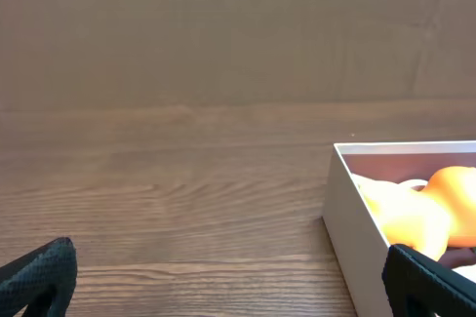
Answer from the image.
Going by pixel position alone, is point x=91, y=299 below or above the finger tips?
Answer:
In the image, point x=91, y=299 is below the finger tips.
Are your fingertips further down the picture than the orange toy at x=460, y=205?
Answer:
Yes.
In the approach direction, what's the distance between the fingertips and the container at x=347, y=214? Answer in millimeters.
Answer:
That'd be 135 millimeters.
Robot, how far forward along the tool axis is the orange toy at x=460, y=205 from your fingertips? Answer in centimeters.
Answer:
Something like 13.4 centimeters.
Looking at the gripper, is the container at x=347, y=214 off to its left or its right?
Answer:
It's right for the container at x=347, y=214.
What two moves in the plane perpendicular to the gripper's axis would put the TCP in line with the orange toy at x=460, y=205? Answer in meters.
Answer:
Go 0.185 meters right and 0.084 meters down.
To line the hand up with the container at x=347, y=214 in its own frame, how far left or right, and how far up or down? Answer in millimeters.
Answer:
It's 95 millimeters right and 94 millimeters down in the gripper's frame.
